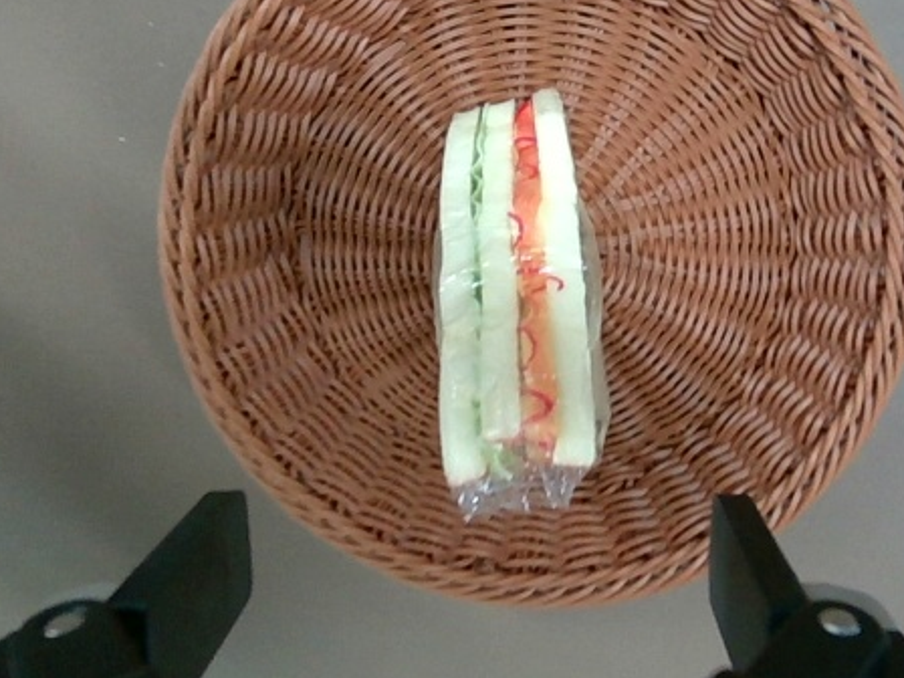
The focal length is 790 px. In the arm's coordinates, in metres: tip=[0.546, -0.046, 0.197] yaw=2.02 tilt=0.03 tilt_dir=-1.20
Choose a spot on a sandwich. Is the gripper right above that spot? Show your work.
Sandwich: pixel (519, 303)
Spot straight below the gripper: (511, 384)
Offset right in the image ≈ 0.002 m
Offset up in the image ≈ 0.021 m
Image right, in the arm's axes = (cos(yaw), sin(yaw)) = (cos(2.02), sin(2.02)) = (-0.434, 0.901)
Image up, in the arm's axes = (-sin(yaw), cos(yaw)) = (-0.901, -0.434)
Move = offset right × image right + offset up × image up = 0.002 × (-0.434, 0.901) + 0.021 × (-0.901, -0.434) = (-0.020, -0.007) m
Target = tip + move = (0.546, -0.046) + (-0.020, -0.007) = (0.526, -0.053) m
Length of the move = √((-0.020)² + (-0.007)²) = 0.021 m
Lined up (within 0.02 m)? 0.021 ≥ 0.02, so no
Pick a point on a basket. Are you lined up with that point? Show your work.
Basket: pixel (781, 144)
Spot straight below the gripper: (511, 384)
Offset right in the image ≈ 0.109 m
Offset up in the image ≈ 0.070 m
Image right, in the arm's axes = (cos(yaw), sin(yaw)) = (cos(2.02), sin(2.02)) = (-0.434, 0.901)
Image up, in the arm's axes = (-sin(yaw), cos(yaw)) = (-0.901, -0.434)
Move = offset right × image right + offset up × image up = 0.109 × (-0.434, 0.901) + 0.070 × (-0.901, -0.434) = (-0.110, 0.068) m
Target = tip + move = (0.546, -0.046) + (-0.110, 0.068) = (0.436, 0.022) m
Length of the move = √((-0.110)² + 0.068²) = 0.129 m
Lined up (within 0.02 m)? 0.129 ≥ 0.02, so no
